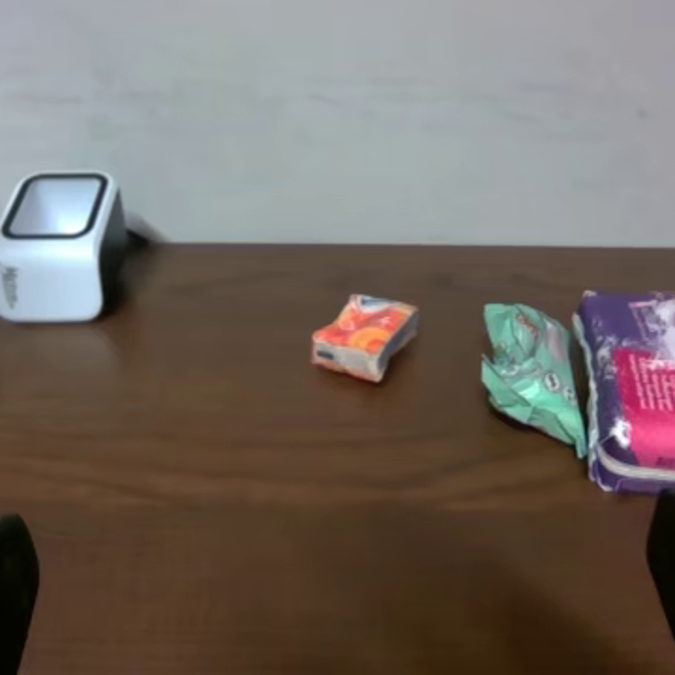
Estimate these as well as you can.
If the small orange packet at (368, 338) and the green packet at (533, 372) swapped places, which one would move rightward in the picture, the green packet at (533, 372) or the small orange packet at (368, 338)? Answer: the small orange packet
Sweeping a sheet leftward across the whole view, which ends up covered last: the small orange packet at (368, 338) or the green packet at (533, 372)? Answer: the small orange packet
